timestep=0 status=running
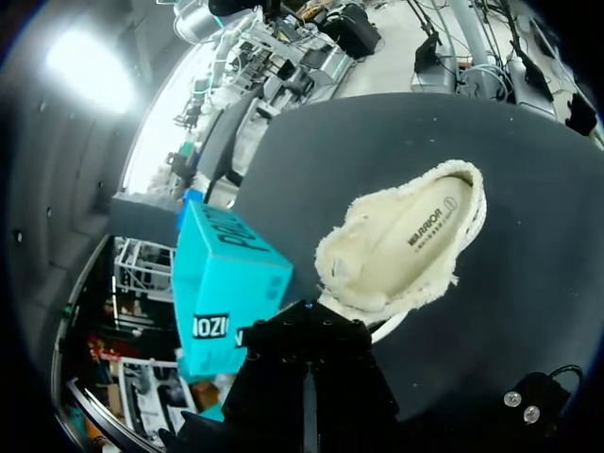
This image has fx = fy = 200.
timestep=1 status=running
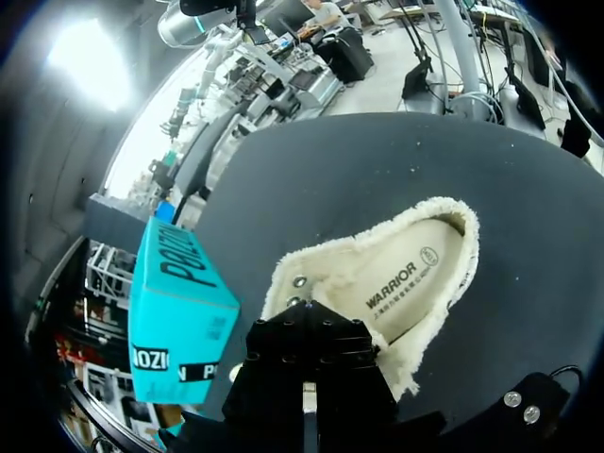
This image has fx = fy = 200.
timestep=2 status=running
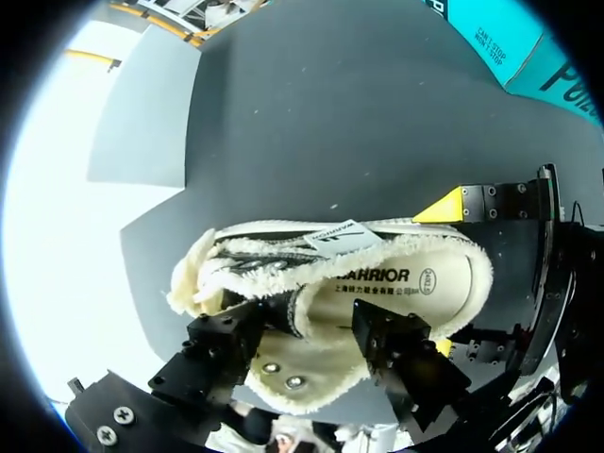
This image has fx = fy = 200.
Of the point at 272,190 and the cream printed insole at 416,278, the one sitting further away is the point at 272,190.
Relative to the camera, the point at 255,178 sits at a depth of 18 cm.
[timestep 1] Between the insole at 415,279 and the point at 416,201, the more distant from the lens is the point at 416,201.
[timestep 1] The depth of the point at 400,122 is 22 cm.
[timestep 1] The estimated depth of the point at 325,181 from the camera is 27 cm.
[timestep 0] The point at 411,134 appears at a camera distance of 24 cm.
